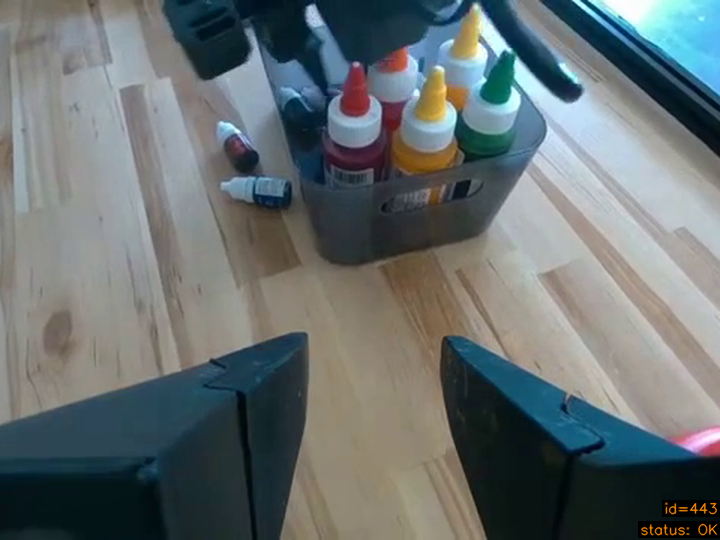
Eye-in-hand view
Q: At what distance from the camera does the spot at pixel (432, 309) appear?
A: 298 mm
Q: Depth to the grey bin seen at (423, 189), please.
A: 251 mm
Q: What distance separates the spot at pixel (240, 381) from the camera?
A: 71 mm
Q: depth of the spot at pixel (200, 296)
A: 298 mm
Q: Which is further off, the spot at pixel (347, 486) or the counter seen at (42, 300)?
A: The counter seen at (42, 300)
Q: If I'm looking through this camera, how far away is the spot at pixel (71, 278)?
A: 301 mm
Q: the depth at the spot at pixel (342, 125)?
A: 231 mm
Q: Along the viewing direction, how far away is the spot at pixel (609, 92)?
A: 412 mm
